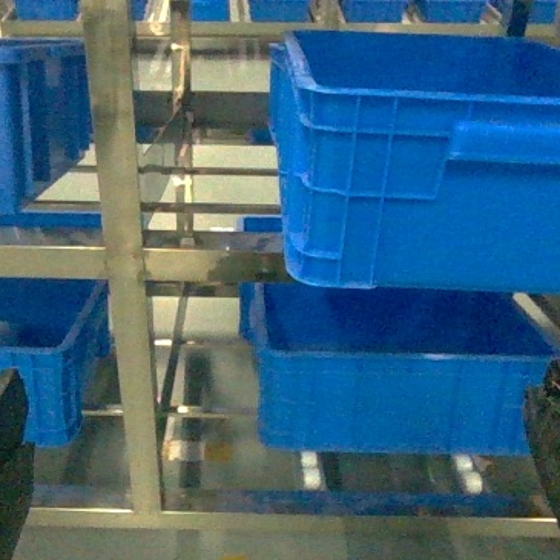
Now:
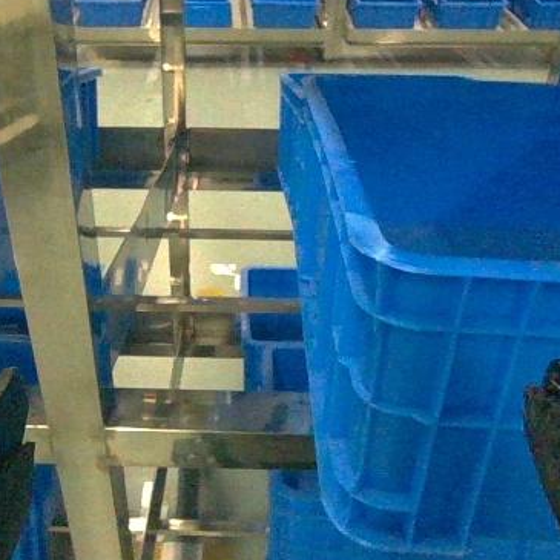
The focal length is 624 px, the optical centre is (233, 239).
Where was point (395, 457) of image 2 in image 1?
[326, 222]
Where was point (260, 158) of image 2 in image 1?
[253, 116]
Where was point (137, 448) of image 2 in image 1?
[165, 265]
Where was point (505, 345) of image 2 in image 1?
[384, 141]
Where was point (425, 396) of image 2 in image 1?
[342, 177]
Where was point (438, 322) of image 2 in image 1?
[345, 126]
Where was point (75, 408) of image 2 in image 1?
[124, 232]
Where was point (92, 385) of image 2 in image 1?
[137, 215]
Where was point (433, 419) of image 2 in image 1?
[346, 191]
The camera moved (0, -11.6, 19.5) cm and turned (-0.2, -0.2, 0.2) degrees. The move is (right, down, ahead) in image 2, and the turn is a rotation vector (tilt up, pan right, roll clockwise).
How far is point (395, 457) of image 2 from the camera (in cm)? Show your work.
Match in image 1: (326, 222)
Lens distortion: small
With the camera's turn undone = (326, 222) rotated by (0.2, 0.2, -0.2) degrees = (328, 219)
Parallax in y = 219 - 457 = -238 px
Pixels from centre = 219 - 239 = -20 px
Depth = (focal length · move down - pixels from centre · move ahead) / parallax = (624 · (-11.6) - (-20) · 19.5) / (-238) = (-7238.4 - (-390)) / (-238) = -6848.4 / (-238) = 28.8 cm
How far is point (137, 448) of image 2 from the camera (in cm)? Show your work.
Match in image 1: (165, 265)
Lens distortion: small
With the camera's turn undone = (165, 265) rotated by (0.2, 0.2, -0.2) degrees = (167, 263)
Parallax in y = 263 - 448 = -185 px
Pixels from centre = 263 - 239 = 24 px
Depth = (focal length · move down - pixels from centre · move ahead) / parallax = (624 · (-11.6) - 24 · 19.5) / (-185) = (-7238.4 - 468) / (-185) = -7706.4 / (-185) = 41.7 cm
